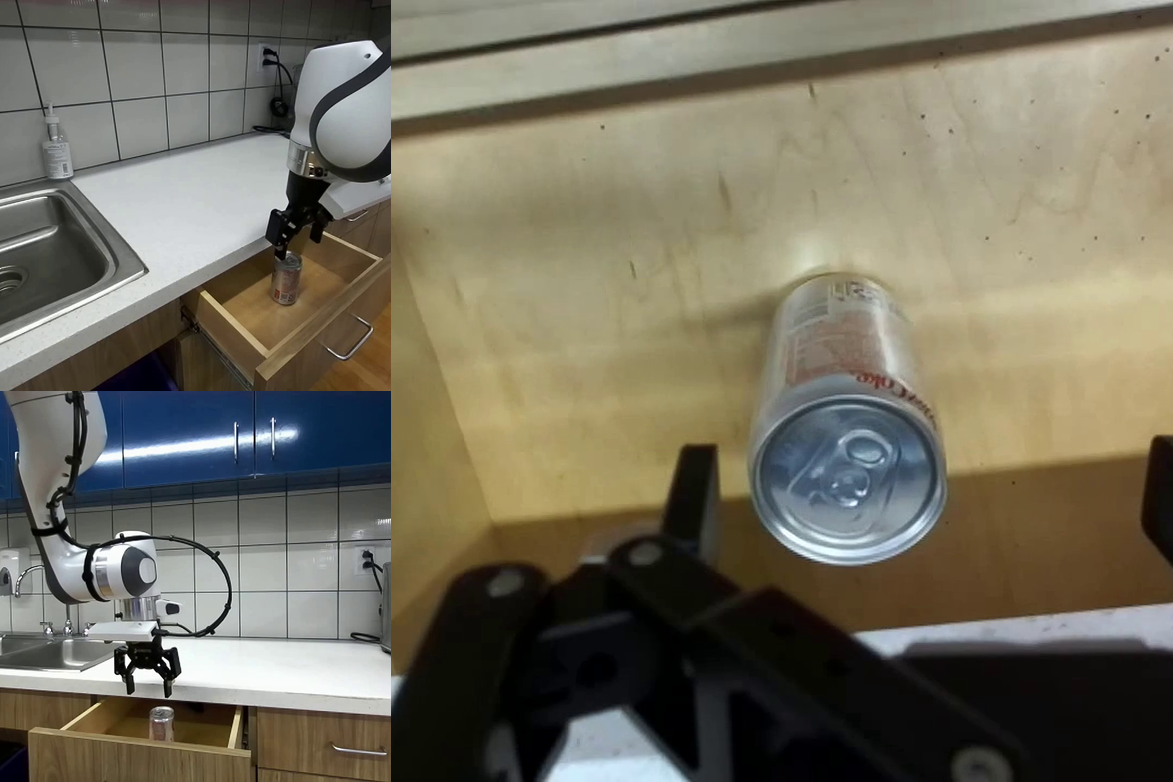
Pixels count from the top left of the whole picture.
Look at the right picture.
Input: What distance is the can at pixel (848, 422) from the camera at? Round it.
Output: Close to 8 in.
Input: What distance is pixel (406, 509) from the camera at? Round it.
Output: Close to 11 in.
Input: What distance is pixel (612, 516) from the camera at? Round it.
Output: Close to 13 in.
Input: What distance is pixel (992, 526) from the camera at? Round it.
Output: Close to 13 in.
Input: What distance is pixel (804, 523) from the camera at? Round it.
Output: Close to 9 in.
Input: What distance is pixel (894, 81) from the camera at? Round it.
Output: Close to 11 in.
